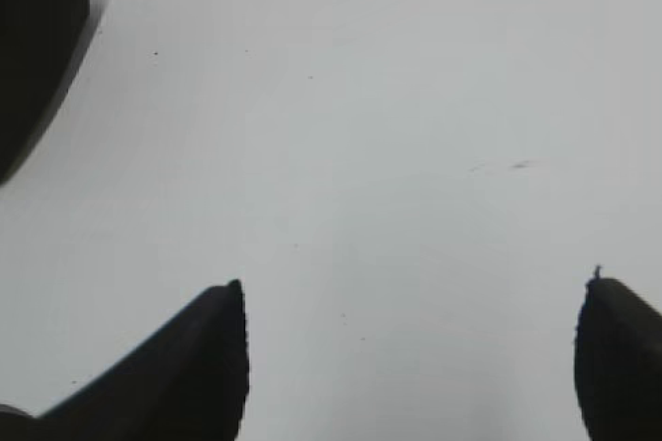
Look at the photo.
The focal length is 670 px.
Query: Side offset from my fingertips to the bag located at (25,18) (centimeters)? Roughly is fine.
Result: It comes to 20 centimeters left.
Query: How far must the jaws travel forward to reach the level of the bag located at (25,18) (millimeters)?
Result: 275 millimeters more.
